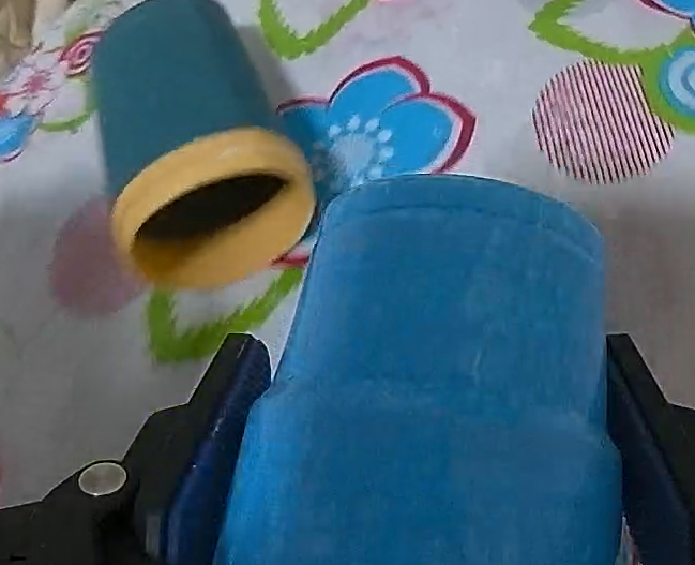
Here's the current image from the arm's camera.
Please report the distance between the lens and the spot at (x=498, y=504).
Approximately 74 mm.
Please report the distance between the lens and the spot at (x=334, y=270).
Approximately 100 mm.
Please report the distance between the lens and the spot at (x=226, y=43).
Approximately 223 mm.
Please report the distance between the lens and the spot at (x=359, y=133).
Approximately 246 mm.
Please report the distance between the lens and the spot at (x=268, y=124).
Approximately 202 mm.
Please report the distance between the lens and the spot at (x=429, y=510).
Approximately 74 mm.
